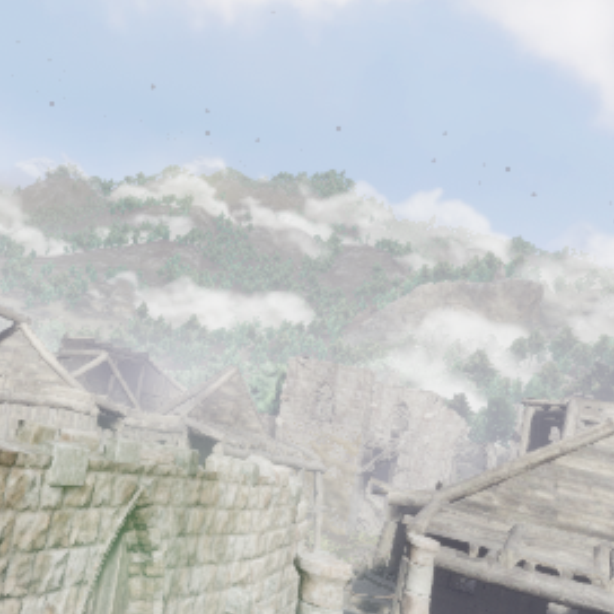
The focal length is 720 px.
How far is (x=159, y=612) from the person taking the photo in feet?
31.8

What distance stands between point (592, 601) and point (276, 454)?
70.5 ft

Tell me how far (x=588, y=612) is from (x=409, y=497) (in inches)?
285

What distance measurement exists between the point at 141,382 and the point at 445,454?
3205cm

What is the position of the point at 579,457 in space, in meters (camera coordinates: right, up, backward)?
(6.95, -3.96, -21.15)

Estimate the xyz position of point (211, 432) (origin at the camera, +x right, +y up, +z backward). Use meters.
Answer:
(-4.57, -5.74, -33.07)

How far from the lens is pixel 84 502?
7.81 metres

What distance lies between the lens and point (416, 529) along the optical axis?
64.4ft

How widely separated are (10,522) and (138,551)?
315 cm

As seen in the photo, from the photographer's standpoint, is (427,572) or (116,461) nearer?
(116,461)

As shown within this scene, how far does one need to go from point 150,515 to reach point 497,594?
558 inches

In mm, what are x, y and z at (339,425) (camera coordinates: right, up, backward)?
(1840, -8309, -52508)

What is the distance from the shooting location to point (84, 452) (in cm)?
763

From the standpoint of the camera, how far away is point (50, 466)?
713cm

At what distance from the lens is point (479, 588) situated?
822 inches

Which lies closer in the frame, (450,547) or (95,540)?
(95,540)

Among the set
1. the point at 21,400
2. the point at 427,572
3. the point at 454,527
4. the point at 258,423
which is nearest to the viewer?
the point at 427,572

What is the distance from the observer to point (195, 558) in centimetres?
1073

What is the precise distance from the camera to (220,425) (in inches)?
1441

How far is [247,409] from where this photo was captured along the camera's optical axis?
39.4 metres

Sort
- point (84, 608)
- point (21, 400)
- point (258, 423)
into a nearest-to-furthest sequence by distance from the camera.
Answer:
point (84, 608) → point (21, 400) → point (258, 423)

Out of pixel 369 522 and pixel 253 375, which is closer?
pixel 369 522

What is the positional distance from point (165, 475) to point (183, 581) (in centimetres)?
185
